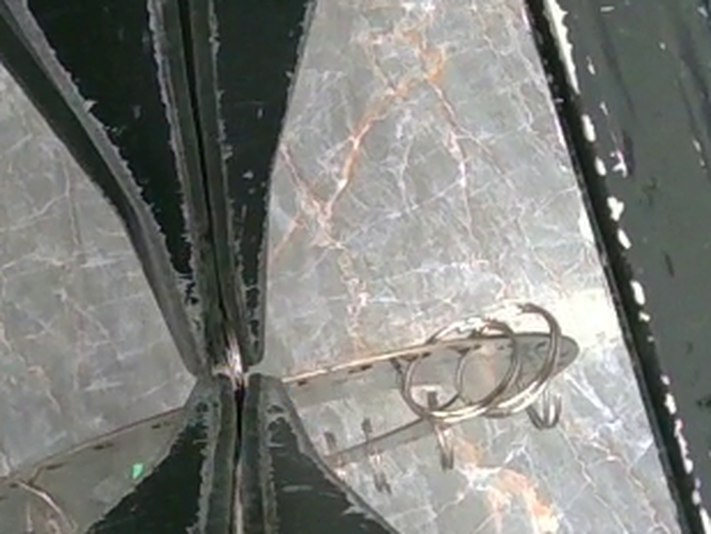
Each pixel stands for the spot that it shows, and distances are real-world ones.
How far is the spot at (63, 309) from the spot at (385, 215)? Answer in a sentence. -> The distance separating the spot at (63, 309) and the spot at (385, 215) is roughly 12.6 centimetres.
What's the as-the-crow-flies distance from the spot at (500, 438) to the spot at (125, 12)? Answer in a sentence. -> The distance from the spot at (500, 438) to the spot at (125, 12) is 27.3 centimetres.
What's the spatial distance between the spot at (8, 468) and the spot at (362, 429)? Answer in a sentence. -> Measured point to point, the spot at (8, 468) and the spot at (362, 429) are 12.8 centimetres apart.
